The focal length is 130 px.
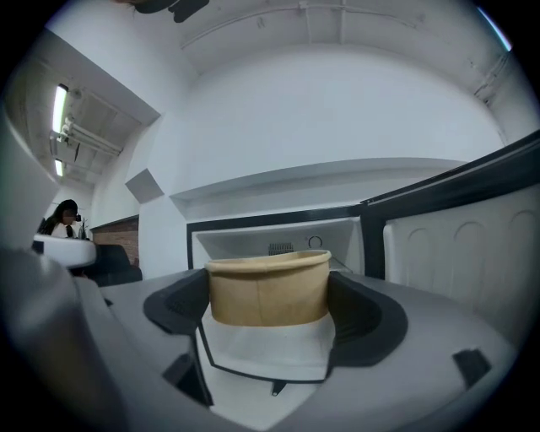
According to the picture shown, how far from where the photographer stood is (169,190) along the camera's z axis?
2.347ft

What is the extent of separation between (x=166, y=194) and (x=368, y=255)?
3.327ft

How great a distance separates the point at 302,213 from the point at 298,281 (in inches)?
7.27

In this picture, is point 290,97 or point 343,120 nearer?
point 343,120

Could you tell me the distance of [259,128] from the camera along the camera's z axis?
0.62 m

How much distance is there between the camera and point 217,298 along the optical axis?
0.07 metres

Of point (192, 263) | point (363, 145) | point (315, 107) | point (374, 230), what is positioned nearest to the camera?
point (374, 230)

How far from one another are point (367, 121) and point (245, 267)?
0.86m

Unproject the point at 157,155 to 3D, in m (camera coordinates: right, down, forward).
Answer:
(-0.739, -0.376, 0.630)

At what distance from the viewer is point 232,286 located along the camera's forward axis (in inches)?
2.69

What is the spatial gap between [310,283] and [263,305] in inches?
1.20

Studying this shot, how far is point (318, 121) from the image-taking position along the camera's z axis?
1.818 feet

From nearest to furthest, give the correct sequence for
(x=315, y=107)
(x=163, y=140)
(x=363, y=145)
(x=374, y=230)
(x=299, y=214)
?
(x=374, y=230)
(x=299, y=214)
(x=363, y=145)
(x=315, y=107)
(x=163, y=140)

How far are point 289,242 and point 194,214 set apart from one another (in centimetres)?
72.9

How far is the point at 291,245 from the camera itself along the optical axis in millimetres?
432

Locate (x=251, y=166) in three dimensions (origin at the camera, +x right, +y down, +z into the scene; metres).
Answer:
(-0.095, -0.228, 0.599)

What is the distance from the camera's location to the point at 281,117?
604mm

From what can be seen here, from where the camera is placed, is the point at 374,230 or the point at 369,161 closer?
the point at 374,230

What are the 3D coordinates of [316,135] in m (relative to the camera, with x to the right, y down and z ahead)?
(0.227, -0.379, 0.546)

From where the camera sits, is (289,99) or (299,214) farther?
(289,99)

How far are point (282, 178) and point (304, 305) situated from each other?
2.148 feet

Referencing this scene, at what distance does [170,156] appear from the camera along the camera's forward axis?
72.3cm

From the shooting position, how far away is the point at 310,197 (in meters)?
0.68
